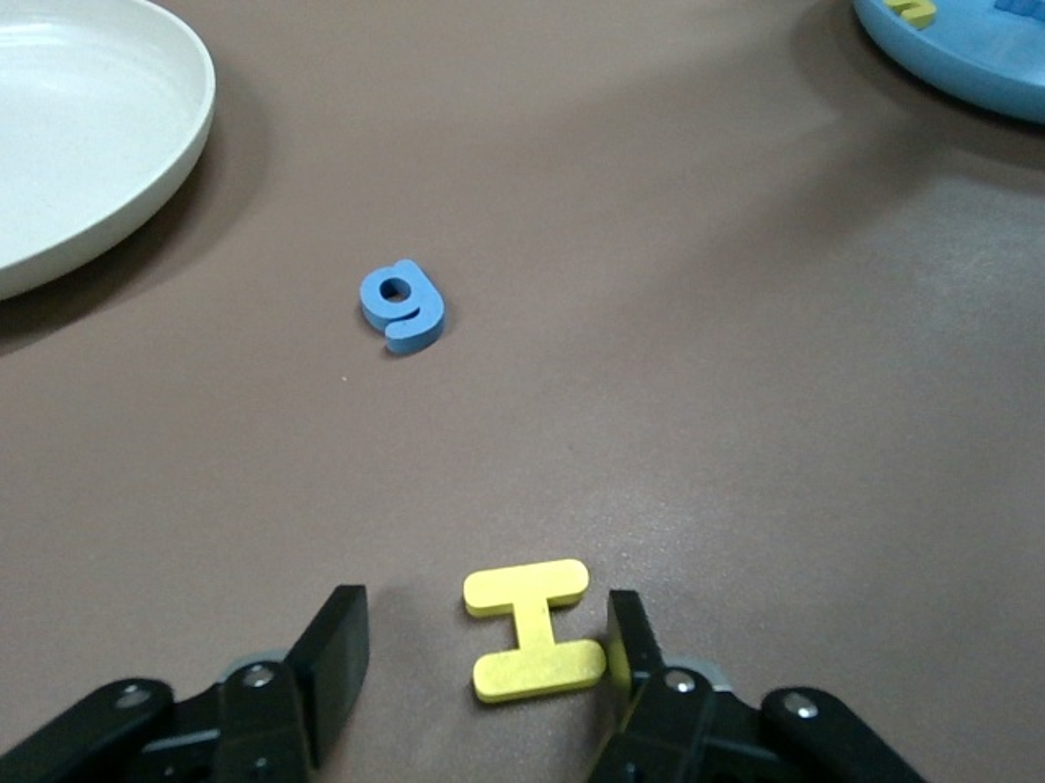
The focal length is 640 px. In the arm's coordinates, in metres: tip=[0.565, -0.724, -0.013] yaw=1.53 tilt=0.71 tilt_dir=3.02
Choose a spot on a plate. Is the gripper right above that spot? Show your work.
Plate: pixel (106, 80)
Where the gripper would land: (487, 637)
Error right in the image ≈ -0.175 m
Error up in the image ≈ 0.236 m
Image right, in the arm's axes = (cos(yaw), sin(yaw)) = (cos(1.53), sin(1.53)) = (0.041, 0.999)
Image up, in the arm's axes = (-sin(yaw), cos(yaw)) = (-0.999, 0.041)
Move = error right × image right + error up × image up = -0.175 × (0.041, 0.999) + 0.236 × (-0.999, 0.041) = (-0.243, -0.165) m
Goal = tip + move = (0.565, -0.724) + (-0.243, -0.165) = (0.322, -0.889) m
Distance to move = √((-0.243)² + (-0.165)²) = 0.294 m
Lined up (within 0.02 m)? 0.294 ≥ 0.02, so no
